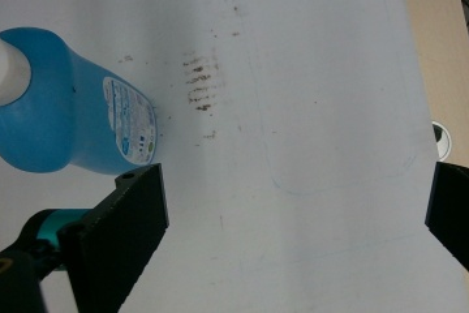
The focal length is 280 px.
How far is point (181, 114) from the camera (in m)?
0.322
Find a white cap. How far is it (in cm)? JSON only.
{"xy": [9, 65], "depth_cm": 13.3}
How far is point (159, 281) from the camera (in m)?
0.306
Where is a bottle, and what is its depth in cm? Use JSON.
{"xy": [73, 116], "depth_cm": 16.5}
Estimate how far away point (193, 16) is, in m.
0.332
